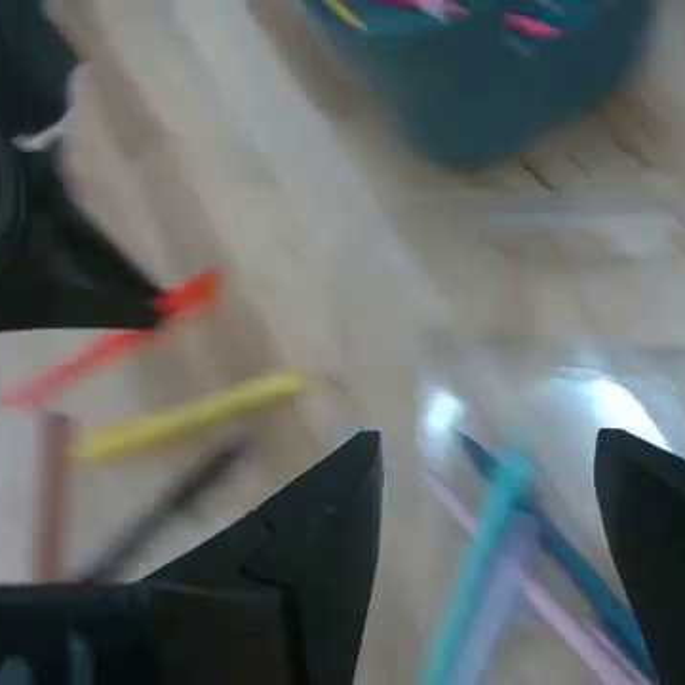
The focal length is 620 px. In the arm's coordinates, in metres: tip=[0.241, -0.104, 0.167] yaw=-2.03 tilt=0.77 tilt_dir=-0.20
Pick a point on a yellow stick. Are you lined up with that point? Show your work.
Yellow stick: pixel (137, 434)
Spot straight below the gripper: (550, 536)
Offset right in the picture ≈ -0.219 m
Offset up in the picture ≈ 0.057 m
Picture right, in the arm's axes = (cos(yaw), sin(yaw)) = (cos(-2.03), sin(-2.03)) = (-0.443, -0.896)
Picture up, in the arm's axes = (-sin(yaw), cos(yaw)) = (0.896, -0.443)
Move = offset right × picture right + offset up × picture up = -0.219 × (-0.443, -0.896) + 0.057 × (0.896, -0.443) = (0.148, 0.171) m
Target = tip + move = (0.241, -0.104) + (0.148, 0.171) = (0.389, 0.067) m
Length of the move = √(0.148² + 0.171²) = 0.226 m
Lined up (within 0.02 m)? 0.226 ≥ 0.02, so no
